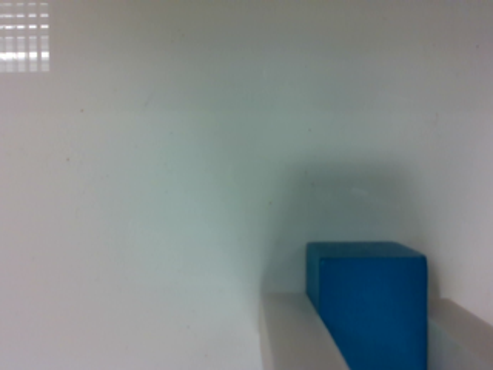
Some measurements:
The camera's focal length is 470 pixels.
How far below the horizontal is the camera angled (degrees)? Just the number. 87
